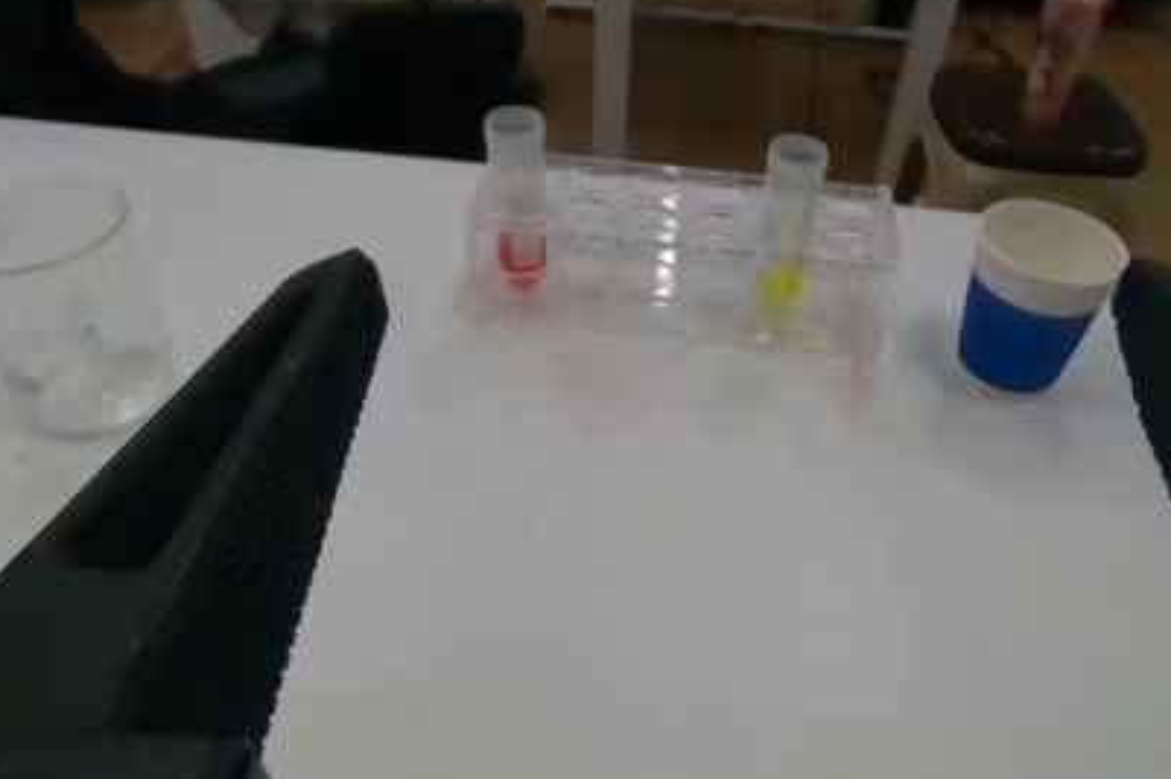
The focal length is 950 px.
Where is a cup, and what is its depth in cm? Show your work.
Position in the image: (1052, 255)
Edges: (1028, 393), (1059, 209)
Apparent size = sqrt((1059 - 1028)^2 + (393 - 209)^2) = 187 px
Actual size ≈ 10.1 cm
Distance from the camera = focal length * actual size / apparent size = 950 * 10.1 / 187 = 51.3 cm
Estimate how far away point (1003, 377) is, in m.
0.52
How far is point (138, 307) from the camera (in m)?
0.45
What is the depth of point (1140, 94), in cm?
256.4
